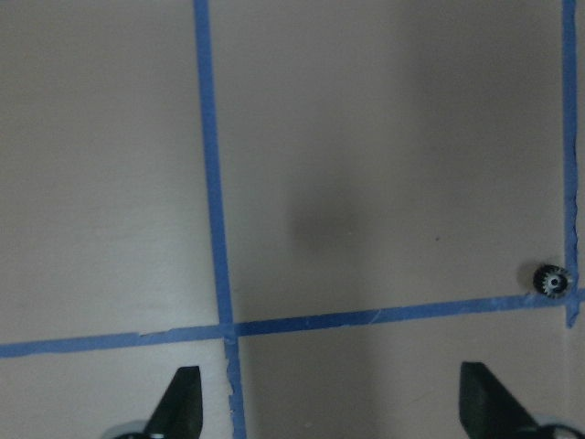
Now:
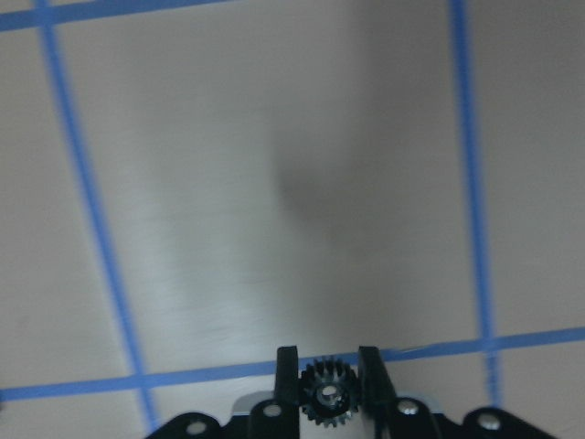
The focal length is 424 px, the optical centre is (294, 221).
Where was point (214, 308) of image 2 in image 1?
out of view
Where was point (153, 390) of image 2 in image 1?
out of view
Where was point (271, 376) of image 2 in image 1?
out of view
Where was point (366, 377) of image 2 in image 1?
on the gripper
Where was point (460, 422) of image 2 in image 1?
on the gripper
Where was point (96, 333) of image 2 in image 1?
out of view
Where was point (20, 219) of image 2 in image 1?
out of view
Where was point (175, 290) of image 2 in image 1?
out of view
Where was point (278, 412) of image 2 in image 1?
on the gripper
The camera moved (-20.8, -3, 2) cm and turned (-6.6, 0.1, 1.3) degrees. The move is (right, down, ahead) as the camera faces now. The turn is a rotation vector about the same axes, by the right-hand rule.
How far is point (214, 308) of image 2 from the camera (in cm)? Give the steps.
In image 1: out of view, so can't triangulate
Depth ≈ 28.2 cm
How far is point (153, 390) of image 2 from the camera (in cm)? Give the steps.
In image 1: out of view, so can't triangulate
Depth ≈ 29.4 cm
